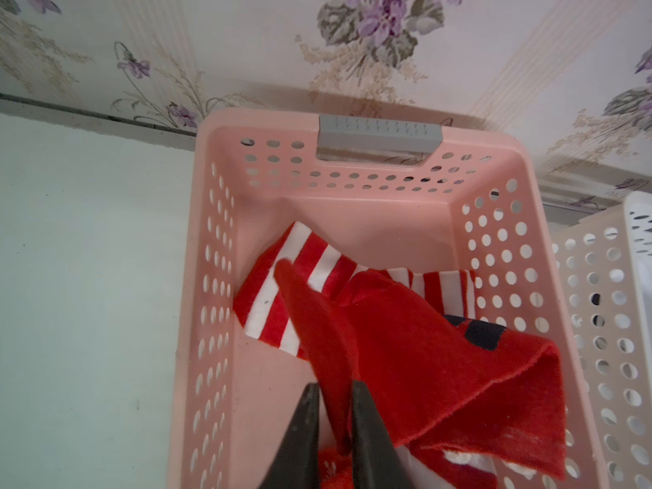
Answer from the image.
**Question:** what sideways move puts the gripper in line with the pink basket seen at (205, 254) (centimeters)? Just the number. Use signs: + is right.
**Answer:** -6.7

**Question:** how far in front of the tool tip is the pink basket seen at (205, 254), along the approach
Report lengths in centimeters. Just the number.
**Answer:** 6.0

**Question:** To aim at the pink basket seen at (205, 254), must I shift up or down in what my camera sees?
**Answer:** up

